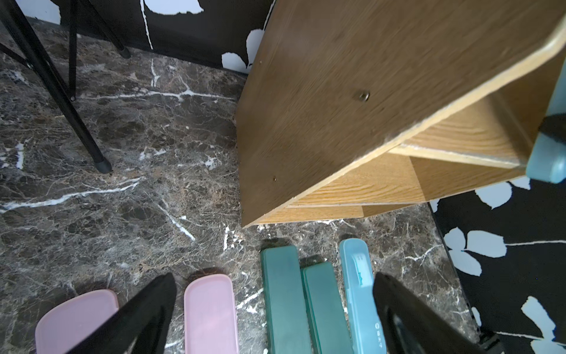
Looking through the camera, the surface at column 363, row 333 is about 385mm away.
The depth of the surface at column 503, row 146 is 209mm.
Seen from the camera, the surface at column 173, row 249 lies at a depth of 326mm.
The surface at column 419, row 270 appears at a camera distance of 542mm.
